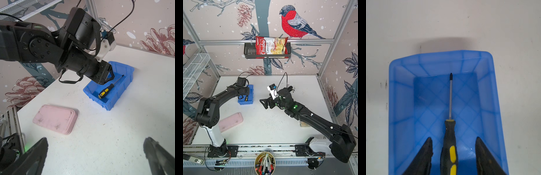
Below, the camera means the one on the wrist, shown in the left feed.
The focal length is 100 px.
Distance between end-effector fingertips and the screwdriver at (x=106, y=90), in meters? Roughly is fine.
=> approximately 0.33 m
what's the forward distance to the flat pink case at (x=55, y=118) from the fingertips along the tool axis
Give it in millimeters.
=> approximately 246 mm
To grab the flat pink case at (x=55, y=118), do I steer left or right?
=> left
